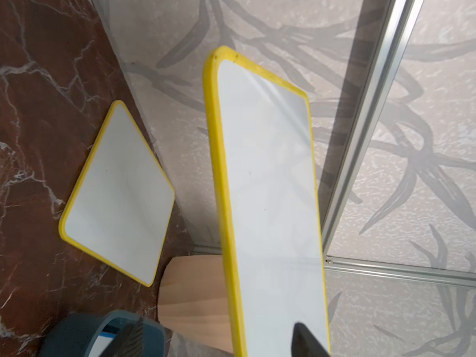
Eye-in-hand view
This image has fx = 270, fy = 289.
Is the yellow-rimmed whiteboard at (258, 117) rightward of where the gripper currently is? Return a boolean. True
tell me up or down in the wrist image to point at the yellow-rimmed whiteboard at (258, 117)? Up.
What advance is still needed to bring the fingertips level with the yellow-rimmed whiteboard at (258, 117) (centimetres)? 9.9cm.
